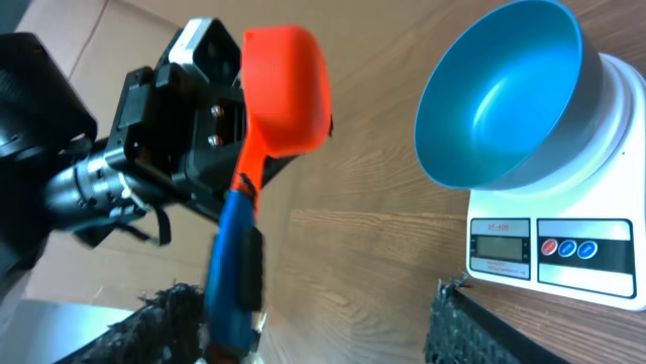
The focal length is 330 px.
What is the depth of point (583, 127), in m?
0.23
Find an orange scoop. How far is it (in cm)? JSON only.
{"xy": [286, 84], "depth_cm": 13.0}
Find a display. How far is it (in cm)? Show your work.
Location: (497, 247)
Edges: (478, 246), (521, 249)
Size in the image = sqrt((521 - 478)^2 + (249 - 246)^2) = 43 px
True size ≈ 4.3 cm
Distance = focal length * true size / size in the image = 330 * 4.3 / 43 = 33.0 cm
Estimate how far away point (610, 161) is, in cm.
24.8
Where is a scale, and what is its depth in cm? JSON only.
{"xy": [557, 231], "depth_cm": 27.3}
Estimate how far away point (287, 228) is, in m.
1.02
